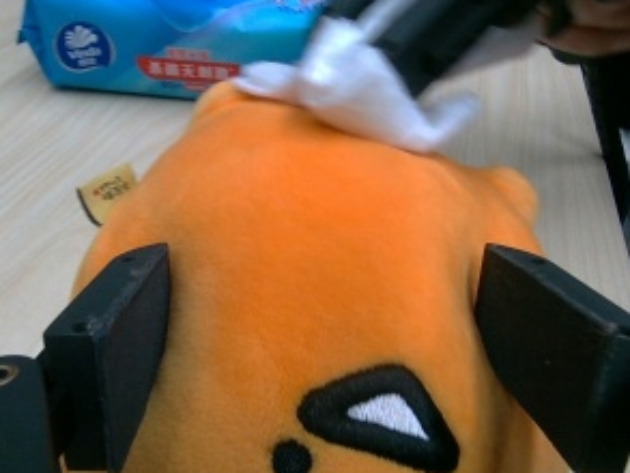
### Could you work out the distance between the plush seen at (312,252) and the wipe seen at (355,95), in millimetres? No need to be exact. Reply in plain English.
My estimate is 44 mm.

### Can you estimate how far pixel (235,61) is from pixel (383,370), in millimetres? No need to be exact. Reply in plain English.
My estimate is 240 mm.

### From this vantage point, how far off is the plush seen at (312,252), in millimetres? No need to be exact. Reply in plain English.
About 81 mm.

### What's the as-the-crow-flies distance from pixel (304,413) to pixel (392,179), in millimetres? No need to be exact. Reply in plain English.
Looks like 57 mm.

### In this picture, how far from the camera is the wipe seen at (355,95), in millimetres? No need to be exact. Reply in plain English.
Somewhere near 106 mm.

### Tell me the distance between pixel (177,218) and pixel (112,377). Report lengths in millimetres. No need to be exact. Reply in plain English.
The distance is about 35 mm.

